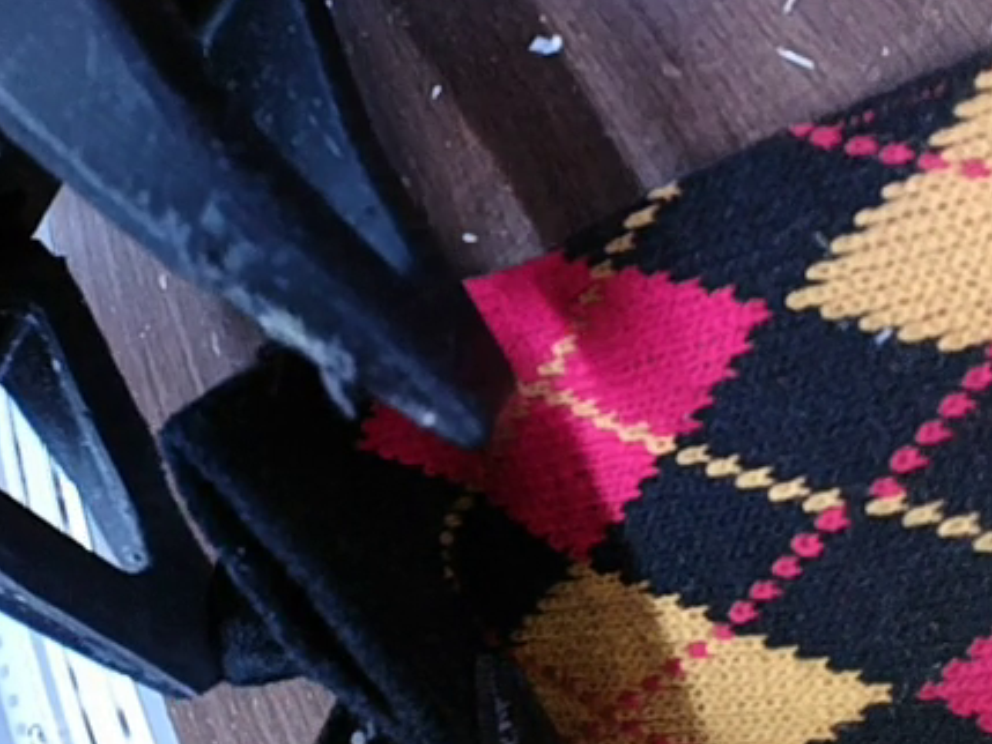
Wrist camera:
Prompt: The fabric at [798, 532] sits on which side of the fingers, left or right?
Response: right

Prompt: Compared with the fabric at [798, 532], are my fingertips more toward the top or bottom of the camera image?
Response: bottom

